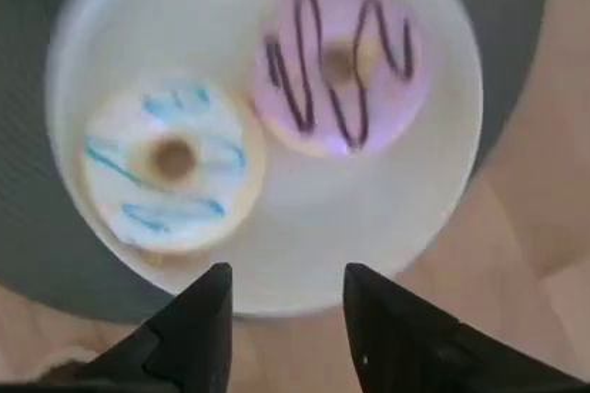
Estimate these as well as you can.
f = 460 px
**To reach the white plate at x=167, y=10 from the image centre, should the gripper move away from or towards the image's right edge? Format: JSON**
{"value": "away from"}

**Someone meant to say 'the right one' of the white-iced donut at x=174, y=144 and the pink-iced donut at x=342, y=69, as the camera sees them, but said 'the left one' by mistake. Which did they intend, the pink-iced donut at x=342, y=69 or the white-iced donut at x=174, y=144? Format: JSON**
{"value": "the pink-iced donut"}

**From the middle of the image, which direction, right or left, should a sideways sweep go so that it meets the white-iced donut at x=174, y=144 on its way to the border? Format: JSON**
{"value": "left"}

